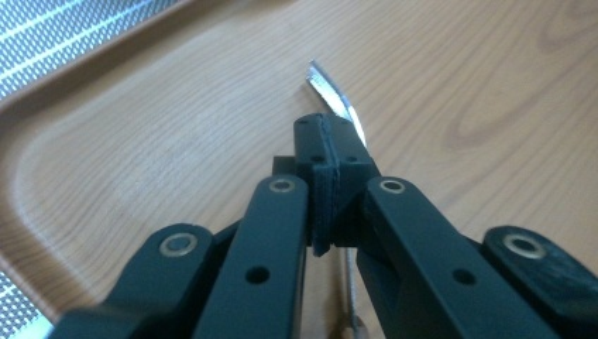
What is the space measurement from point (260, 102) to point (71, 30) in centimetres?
7.7

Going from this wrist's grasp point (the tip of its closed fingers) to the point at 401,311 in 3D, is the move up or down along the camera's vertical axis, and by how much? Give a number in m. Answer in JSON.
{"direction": "down", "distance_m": 0.034}

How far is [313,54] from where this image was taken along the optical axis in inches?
5.51

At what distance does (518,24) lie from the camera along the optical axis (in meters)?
0.180

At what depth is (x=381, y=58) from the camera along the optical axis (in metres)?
0.150

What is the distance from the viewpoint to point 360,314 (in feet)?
0.423

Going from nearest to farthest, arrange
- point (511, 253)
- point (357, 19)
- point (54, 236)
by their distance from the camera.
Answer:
point (511, 253)
point (54, 236)
point (357, 19)

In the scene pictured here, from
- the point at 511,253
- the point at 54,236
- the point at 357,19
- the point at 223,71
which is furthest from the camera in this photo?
the point at 357,19

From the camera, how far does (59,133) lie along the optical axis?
4.27 inches

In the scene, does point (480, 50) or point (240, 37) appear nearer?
point (240, 37)

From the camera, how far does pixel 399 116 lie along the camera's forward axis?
0.148 m

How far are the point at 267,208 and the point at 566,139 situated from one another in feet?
0.648

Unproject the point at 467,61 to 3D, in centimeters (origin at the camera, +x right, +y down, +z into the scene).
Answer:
(9.1, -5.9, 16.5)

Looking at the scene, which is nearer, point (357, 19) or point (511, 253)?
point (511, 253)

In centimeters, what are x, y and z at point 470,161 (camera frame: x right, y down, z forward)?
(8.7, -0.4, 15.6)

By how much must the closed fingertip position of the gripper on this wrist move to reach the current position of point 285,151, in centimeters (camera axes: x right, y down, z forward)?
(-1.0, -0.3, 2.3)

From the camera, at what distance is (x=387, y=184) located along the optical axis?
0.080 metres

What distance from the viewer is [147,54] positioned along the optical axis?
11.9 cm

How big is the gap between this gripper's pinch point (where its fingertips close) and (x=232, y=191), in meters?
0.037

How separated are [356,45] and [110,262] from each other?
13.7cm

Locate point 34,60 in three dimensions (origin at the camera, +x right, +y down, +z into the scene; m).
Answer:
(-0.098, -0.041, 0.112)

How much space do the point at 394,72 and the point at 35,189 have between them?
155mm

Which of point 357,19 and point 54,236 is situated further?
point 357,19

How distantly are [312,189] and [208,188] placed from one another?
0.177ft

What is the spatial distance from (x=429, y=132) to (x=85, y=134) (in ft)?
0.486

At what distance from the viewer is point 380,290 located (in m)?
0.076

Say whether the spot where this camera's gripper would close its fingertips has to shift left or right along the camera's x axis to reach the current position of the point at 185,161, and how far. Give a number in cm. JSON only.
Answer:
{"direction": "left", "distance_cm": 4.9}
